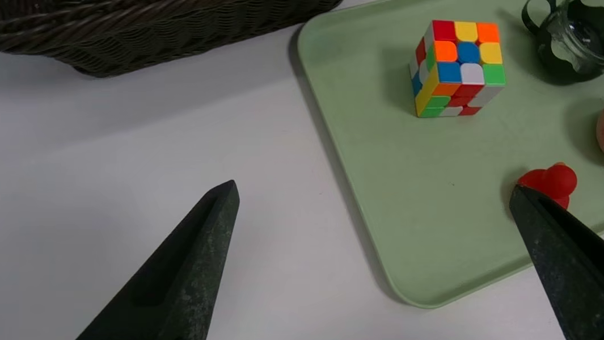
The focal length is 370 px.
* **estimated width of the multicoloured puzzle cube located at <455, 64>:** 7.6cm
